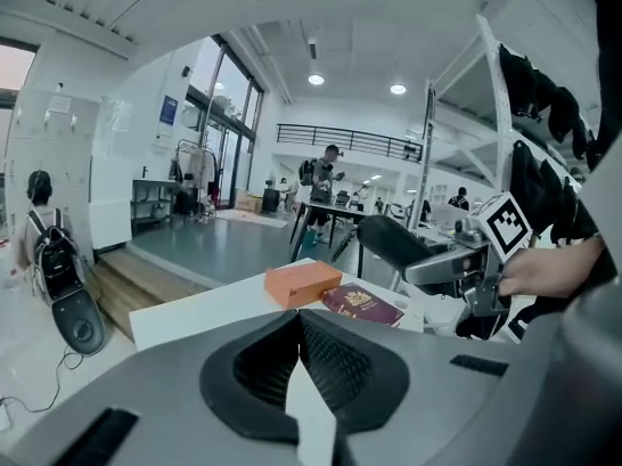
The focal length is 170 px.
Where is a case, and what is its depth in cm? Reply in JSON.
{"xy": [303, 284], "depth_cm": 51.9}
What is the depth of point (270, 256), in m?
2.224
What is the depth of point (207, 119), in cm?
332.5
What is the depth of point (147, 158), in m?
2.052
